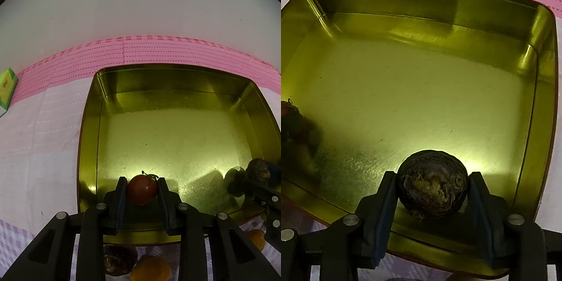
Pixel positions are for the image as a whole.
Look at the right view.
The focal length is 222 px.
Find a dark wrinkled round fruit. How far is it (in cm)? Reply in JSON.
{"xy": [432, 188], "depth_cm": 10.4}
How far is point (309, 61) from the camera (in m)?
0.192
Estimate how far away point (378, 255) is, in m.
0.069
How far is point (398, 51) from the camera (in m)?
0.185
